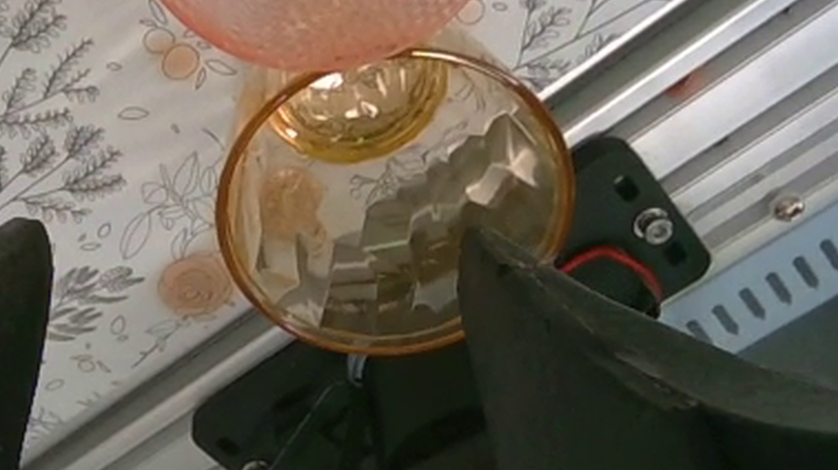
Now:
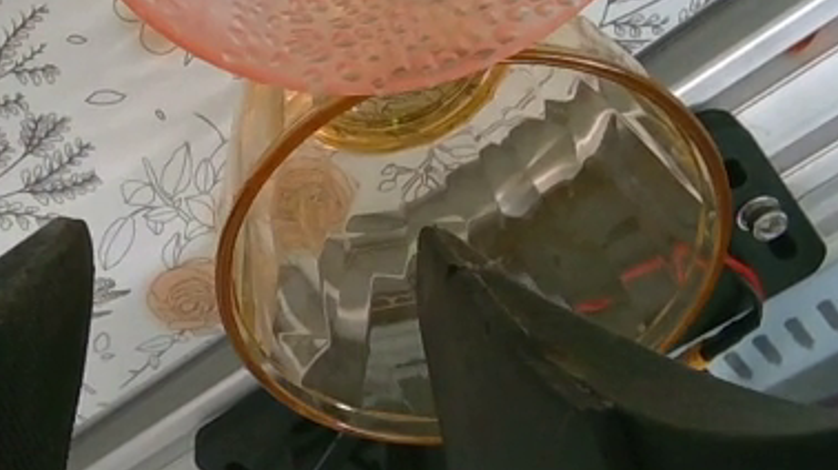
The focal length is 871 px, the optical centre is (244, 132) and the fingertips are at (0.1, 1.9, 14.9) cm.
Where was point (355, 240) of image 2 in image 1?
[327, 234]
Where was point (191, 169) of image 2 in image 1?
[198, 175]
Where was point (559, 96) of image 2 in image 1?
[487, 123]
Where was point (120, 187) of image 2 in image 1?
[141, 188]
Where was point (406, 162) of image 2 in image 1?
[369, 173]
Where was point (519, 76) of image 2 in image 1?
[455, 105]
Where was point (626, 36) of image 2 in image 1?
[537, 75]
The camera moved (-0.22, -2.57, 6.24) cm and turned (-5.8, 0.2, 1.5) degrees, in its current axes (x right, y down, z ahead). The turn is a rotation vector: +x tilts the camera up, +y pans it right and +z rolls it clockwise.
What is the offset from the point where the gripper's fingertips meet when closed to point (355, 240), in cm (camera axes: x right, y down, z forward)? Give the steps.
Match in image 1: (327, 234)
Lens distortion: small
With the camera's turn undone = (327, 234) rotated by (5.8, -0.2, -1.5) degrees = (325, 143)
Parallax in y = 143 - 240 = -97 px
Pixels from centre = 143 - 132 = 11 px
Depth = (focal length * move down - pixels from centre * move ahead) / parallax = (871 * (-2.57) - 11 * 6.24) / (-97) = (-2238.47 - 68.64) / (-97) = -2307.11 / (-97) = 23.8 cm
Right of the camera = (x - centre x) * depth / focal length = (355 - 244) * 23.8 / 871 = 3.0 cm
Down from the camera = (y - centre y) * depth / focal length = (240 - 132) * 23.8 / 871 = 3.0 cm
From the fingertips = (right, down, depth) - fingertips = (3.0, 3.0, 23.8) - (0.1, 1.9, 14.9) = (2.9, 1.1, 8.9) cm
Between the fingers? no
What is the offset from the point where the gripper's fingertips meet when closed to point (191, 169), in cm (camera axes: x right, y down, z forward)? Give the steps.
Match in image 1: (198, 175)
Lens distortion: small
With the camera's turn undone = (198, 175) rotated by (5.8, -0.2, -1.5) degrees = (195, 88)
Parallax in y = 88 - 169 = -81 px
Pixels from centre = 88 - 132 = -44 px
Depth = (focal length * move down - pixels from centre * move ahead) / parallax = (871 * (-2.57) - (-44) * 6.24) / (-81) = (-2238.47 - (-274.56)) / (-81) = -1963.91 / (-81) = 24.2 cm
Right of the camera = (x - centre x) * depth / focal length = (191 - 244) * 24.2 / 871 = -1.5 cm
Down from the camera = (y - centre y) * depth / focal length = (169 - 132) * 24.2 / 871 = 1.0 cm
From the fingertips = (right, down, depth) - fingertips = (-1.5, 1.0, 24.2) - (0.1, 1.9, 14.9) = (-1.6, -0.9, 9.3) cm
Between the fingers? no
